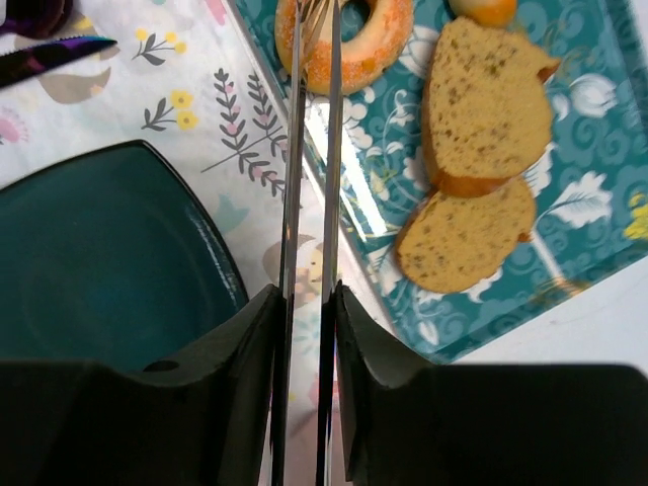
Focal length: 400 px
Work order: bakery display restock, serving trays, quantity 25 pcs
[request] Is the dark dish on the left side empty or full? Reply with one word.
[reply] Empty
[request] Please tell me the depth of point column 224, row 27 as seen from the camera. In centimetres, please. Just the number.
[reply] 27
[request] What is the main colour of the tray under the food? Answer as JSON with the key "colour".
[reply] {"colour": "teal"}
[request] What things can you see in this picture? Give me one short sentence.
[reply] I can see a patterned tray holding bread slices and a ring-shaped baked item, a dark plate, a knife, a flowery cloth and a gripper with metal prongs.
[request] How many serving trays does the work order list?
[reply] 25 pcs
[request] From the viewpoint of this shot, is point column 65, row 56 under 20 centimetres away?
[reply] No.
